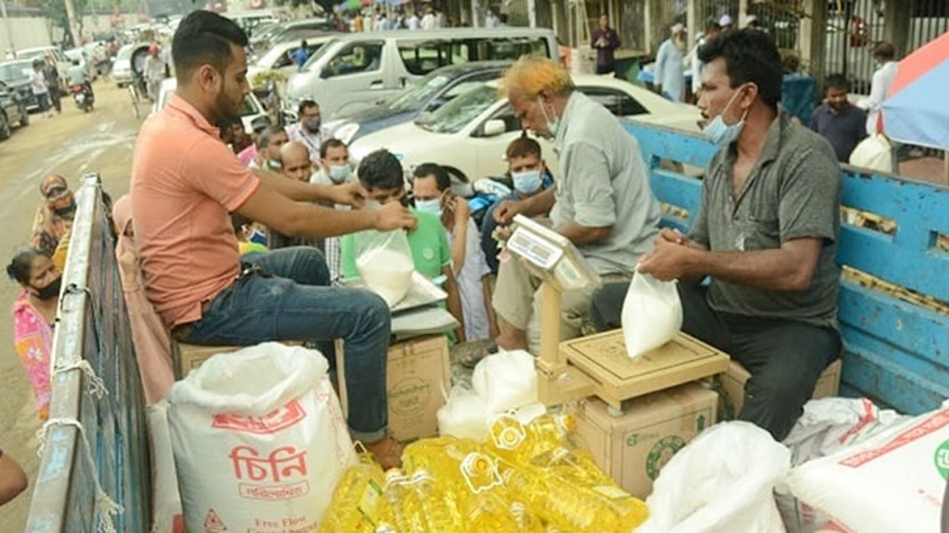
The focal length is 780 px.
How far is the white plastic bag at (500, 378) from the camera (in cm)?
306.8
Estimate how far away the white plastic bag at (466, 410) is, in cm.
305.3
